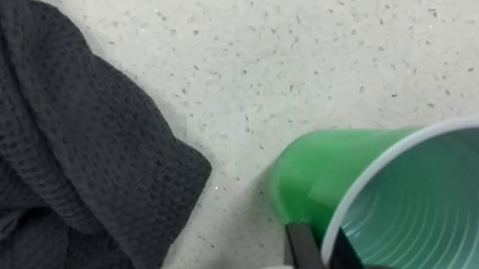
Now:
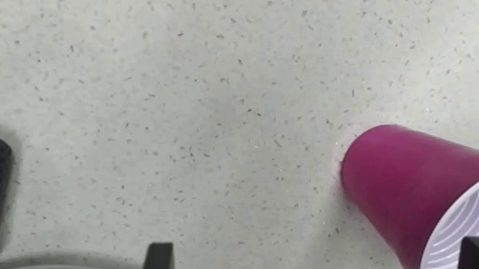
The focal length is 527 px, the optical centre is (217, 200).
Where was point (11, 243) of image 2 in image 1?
[173, 264]
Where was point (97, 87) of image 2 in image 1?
[302, 129]
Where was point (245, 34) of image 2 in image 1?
[455, 108]
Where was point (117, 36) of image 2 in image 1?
[336, 85]
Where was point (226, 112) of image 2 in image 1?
hidden
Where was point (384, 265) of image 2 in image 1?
out of view
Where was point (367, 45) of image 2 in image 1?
out of view
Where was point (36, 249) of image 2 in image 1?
out of view
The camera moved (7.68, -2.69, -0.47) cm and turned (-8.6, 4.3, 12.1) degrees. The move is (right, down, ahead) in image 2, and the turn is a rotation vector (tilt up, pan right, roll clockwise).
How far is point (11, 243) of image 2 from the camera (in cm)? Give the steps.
In image 1: (173, 264)
Lens distortion: small
With the camera's turn undone = (173, 264) rotated by (8.6, -4.3, -12.1) degrees = (140, 197)
Shift in x = 140 - 11 = 129 px
Pixels from centre = 140 - 217 = -77 px
Depth = (focal length × move right - pixels from centre × move ahead) / shift = (527 × 7.68 - (-77) × (-0.47)) / 129 = (4047.36 - 36.19) / 129 = 4011.17 / 129 = 31.1 cm
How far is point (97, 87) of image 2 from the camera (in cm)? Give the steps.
In image 1: (302, 129)
Lens distortion: small
With the camera's turn undone = (302, 129) rotated by (8.6, -4.3, -12.1) degrees = (239, 35)
Shift in x = 239 - 97 = 142 px
Pixels from centre = 239 - 217 = 22 px
Depth = (focal length × move right - pixels from centre × move ahead) / shift = (527 × 7.68 - 22 × (-0.47)) / 142 = (4047.36 - (-10.34)) / 142 = 4057.7 / 142 = 28.6 cm
